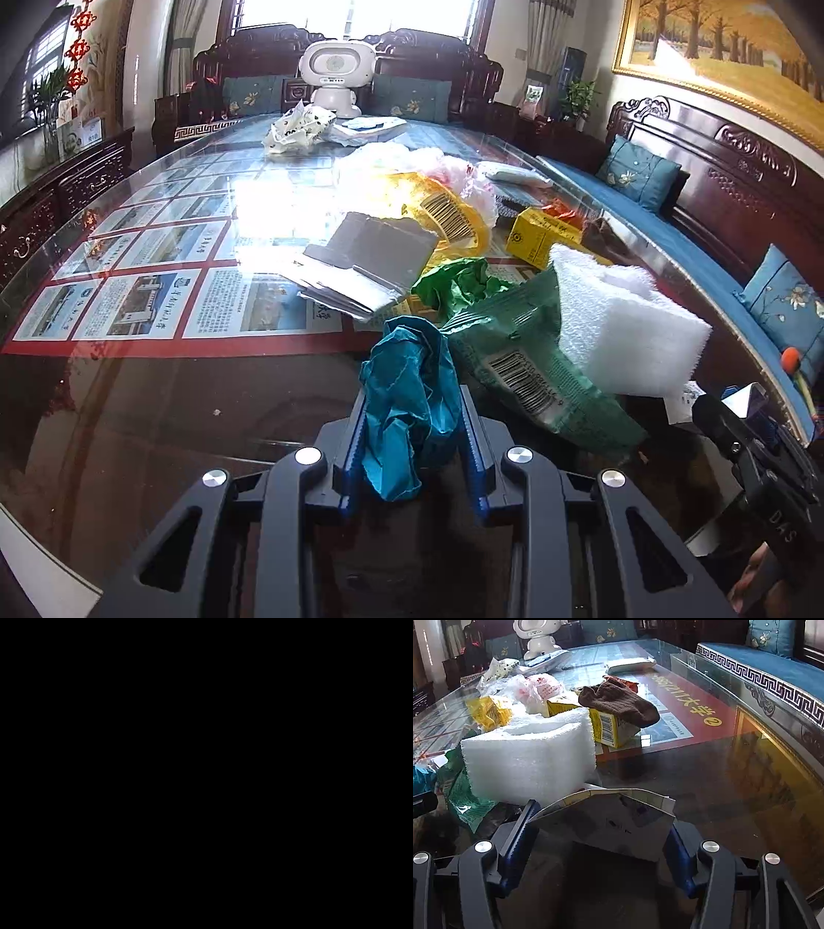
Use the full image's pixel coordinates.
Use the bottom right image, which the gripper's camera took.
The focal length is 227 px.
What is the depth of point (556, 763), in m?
0.135
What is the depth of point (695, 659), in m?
0.584
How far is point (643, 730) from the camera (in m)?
0.264
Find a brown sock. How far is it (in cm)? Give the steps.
Location: (618, 700)
Edges: (583, 687), (659, 715)
Size in the image = √((659 − 583)² + (715 − 687)²) = 81 px
Real size ≈ 9.0 cm
Distance from the camera = focal length × real size / size in the image = 227 × 9.0 / 81 = 25.2 cm
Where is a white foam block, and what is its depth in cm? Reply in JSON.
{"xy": [529, 756], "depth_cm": 13.3}
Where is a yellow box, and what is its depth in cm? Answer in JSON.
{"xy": [606, 722], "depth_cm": 22.8}
